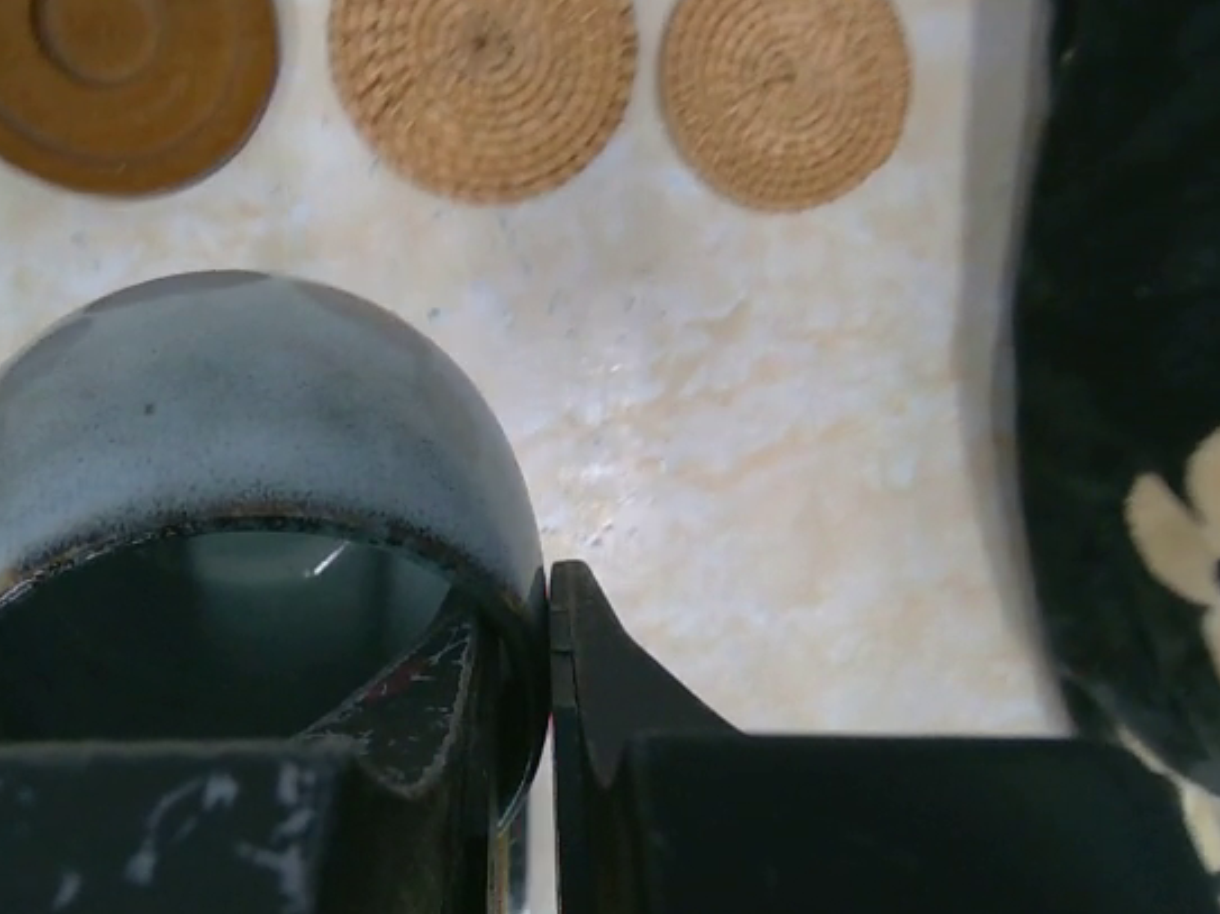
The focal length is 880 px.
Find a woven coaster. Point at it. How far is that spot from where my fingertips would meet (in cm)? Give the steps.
Where the fingertips would meet: pixel (535, 569), depth: about 14.9 cm
Woven coaster: pixel (479, 25), depth: about 30.6 cm
Ahead = object depth - fingertip depth = 30.6 - 14.9 = 15.7 cm
Right of the fingertips: about -2.3 cm
Down from the fingertips: about -16.8 cm
Straight-line distance = sqrt(ahead^2 + right^2 + down^2) = sqrt(15.7^2 + (-2.3)^2 + (-16.8)^2) = 23.1 cm
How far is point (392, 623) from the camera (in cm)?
16.5
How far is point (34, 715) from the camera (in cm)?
13.2
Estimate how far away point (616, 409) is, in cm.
34.2
